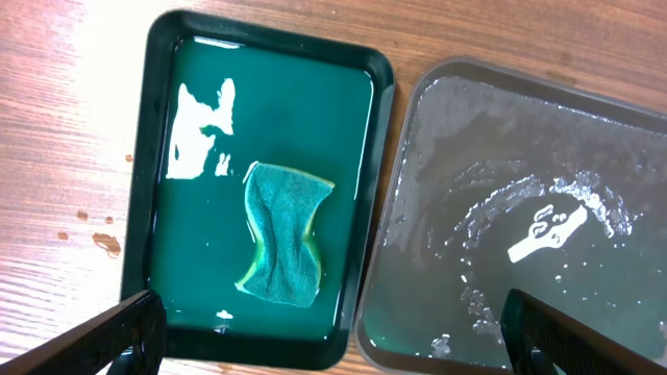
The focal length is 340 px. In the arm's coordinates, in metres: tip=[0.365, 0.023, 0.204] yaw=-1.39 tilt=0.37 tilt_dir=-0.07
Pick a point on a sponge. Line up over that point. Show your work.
Sponge: at (286, 192)
Where the gripper would land: (310, 208)
Offset right in the image ≈ -0.021 m
Offset up in the image ≈ 0.014 m
Image right, in the arm's axes = (cos(yaw), sin(yaw)) = (cos(-1.39), sin(-1.39)) = (0.180, -0.984)
Image up, in the arm's axes = (-sin(yaw), cos(yaw)) = (0.984, 0.180)
Move = offset right * image right + offset up * image up = -0.021 * (0.180, -0.984) + 0.014 * (0.984, 0.180) = (0.010, 0.023) m
Goal = tip + move = (0.365, 0.023) + (0.010, 0.023) = (0.375, 0.046) m
Length of the move = sqrt(0.010^2 + 0.023^2) = 0.025 m
Lined up already (within 0.02 m)? 0.025 >= 0.02, so no
